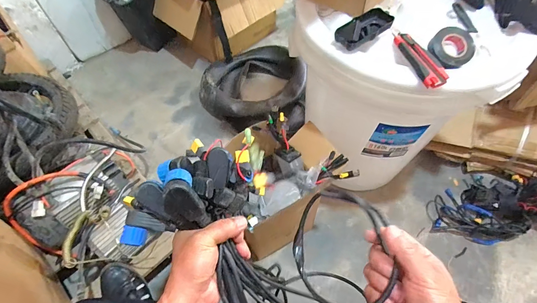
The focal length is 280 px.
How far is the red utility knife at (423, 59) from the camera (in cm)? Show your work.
Edges: (395, 30), (437, 87)
Physical size across the view ≈ 12.1 cm
Size in pixels = √((437 − 395)² + (87 − 30)²) = 71 px
Depth = focal length × physical size / size in pixels = 280 × 12.1 / 71 = 47.7 cm
